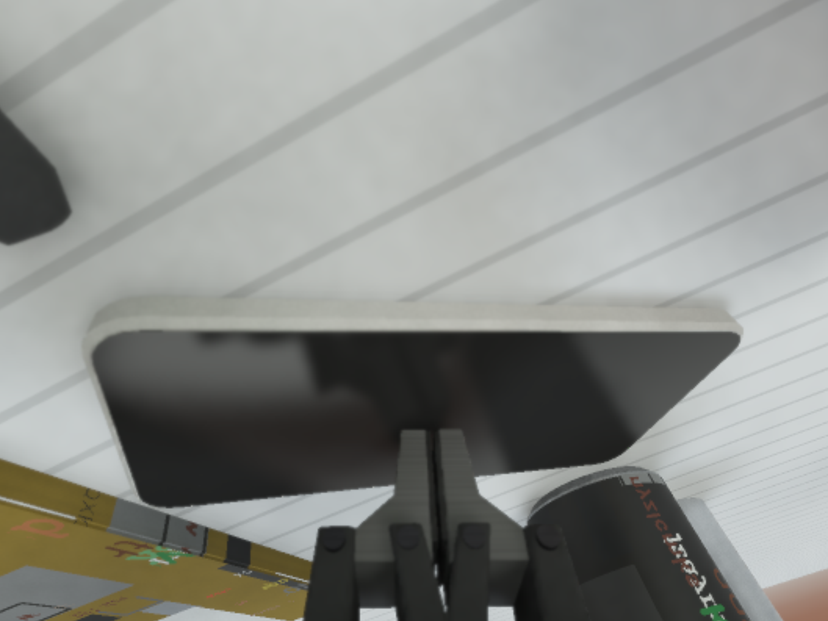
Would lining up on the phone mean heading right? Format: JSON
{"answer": false}
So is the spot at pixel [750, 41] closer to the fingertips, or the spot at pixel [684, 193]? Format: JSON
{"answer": "spot at pixel [684, 193]"}
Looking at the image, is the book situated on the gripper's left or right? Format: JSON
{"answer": "left"}
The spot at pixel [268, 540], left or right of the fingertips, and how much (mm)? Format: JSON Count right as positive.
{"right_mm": -60}
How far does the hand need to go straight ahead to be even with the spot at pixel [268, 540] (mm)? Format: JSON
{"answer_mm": 13}
